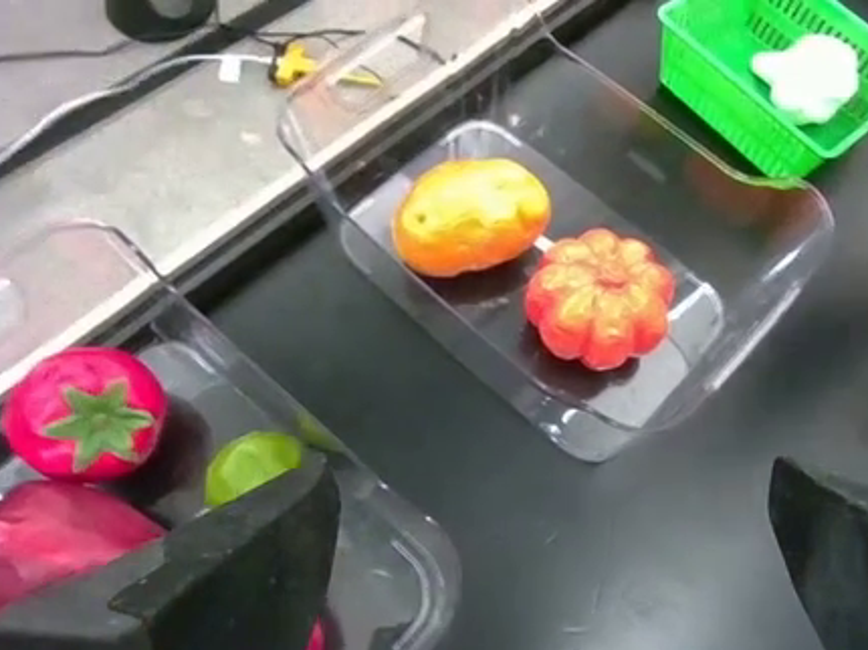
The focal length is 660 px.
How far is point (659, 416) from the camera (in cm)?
38.7
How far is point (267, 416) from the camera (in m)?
0.375
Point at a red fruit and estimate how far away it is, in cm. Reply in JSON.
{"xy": [61, 527], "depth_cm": 28.9}
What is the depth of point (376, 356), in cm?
39.4
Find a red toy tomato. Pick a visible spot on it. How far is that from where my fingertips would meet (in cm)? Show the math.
Where the fingertips would meet: pixel (561, 484), depth ≈ 11.0 cm
Red toy tomato: pixel (83, 412), depth ≈ 30.6 cm
Ahead = object depth − fingertip depth = 30.6 − 11.0 = 19.6 cm
Right of the fingertips ≈ -20.7 cm
Down from the fingertips ≈ 0.1 cm
Straight-line distance = √(ahead² + right² + down²) = √(19.6² + (-20.7)² + 0.1²) = 28.5 cm
